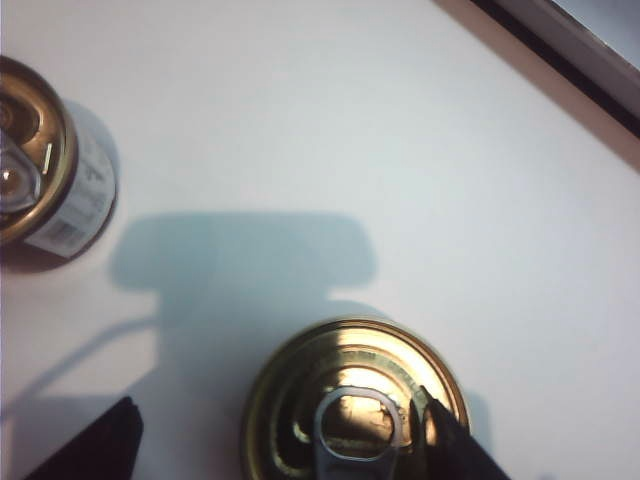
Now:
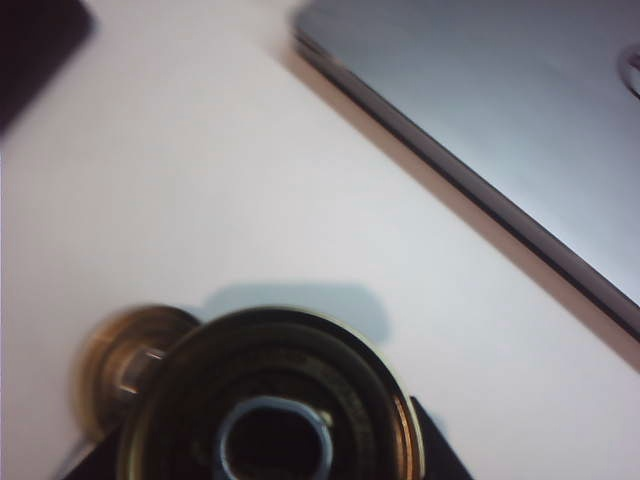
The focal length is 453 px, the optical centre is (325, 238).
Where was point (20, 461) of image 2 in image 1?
out of view
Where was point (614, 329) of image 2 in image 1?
[599, 116]
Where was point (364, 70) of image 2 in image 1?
out of view
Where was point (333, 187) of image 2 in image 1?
out of view
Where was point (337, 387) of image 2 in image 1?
moved
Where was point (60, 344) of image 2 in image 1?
out of view
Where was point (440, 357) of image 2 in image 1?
[393, 156]
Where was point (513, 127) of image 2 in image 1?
out of view
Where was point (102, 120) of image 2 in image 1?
out of view
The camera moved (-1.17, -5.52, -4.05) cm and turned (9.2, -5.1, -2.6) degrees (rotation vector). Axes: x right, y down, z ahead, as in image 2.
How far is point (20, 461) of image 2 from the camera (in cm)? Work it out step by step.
Match in image 1: out of view, so can't triangulate
Estimated depth ≈ 19.2 cm
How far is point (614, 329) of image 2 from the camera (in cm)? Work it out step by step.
Match in image 1: (599, 116)
Lens distortion: small
With the camera's turn undone = (599, 116) rotated by (-9.2, 5.1, 2.6) degrees = (652, 200)
Shift in y = 200 - 329 = -129 px
Pixels from centre = 200 - 238 = -38 px
Depth = (focal length × move down - pixels from centre × move ahead) / shift = (453 × (-5.52) - (-38) × (-4.05)) / (-129) = (-2500.56 - 153.9) / (-129) = -2654.46 / (-129) = 20.6 cm
